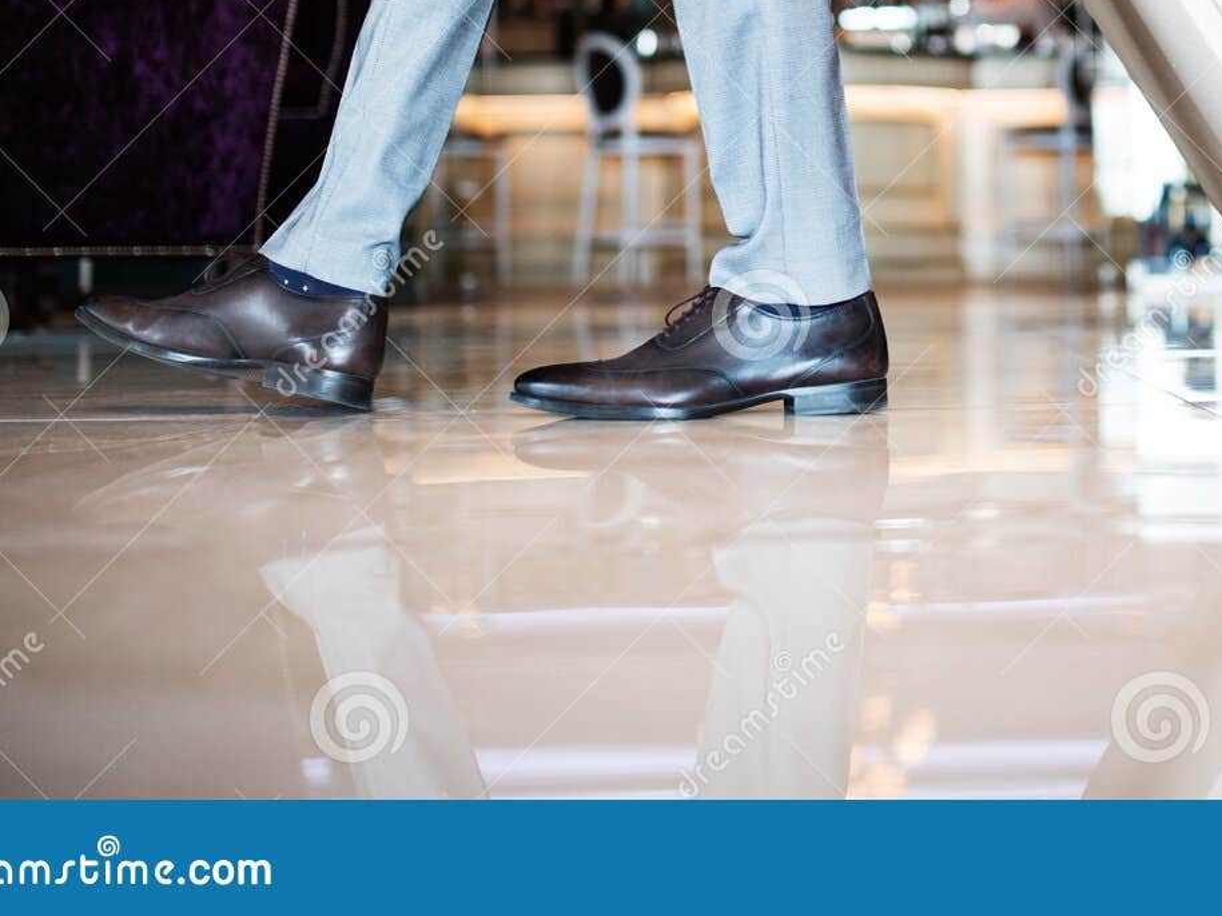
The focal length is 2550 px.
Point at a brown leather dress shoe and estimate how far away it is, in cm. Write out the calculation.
Position in the image: (729, 365)
Edges: (512, 395), (883, 343)
Apparent size = √((883 - 512)² + (395 - 343)²) = 375 px
Actual size ≈ 29.7 cm
Depth = focal length · actual size / apparent size = 2550 · 29.7 / 375 = 202.0 cm
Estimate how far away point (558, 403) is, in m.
1.98
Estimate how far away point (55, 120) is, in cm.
313.1
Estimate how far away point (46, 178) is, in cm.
312.4
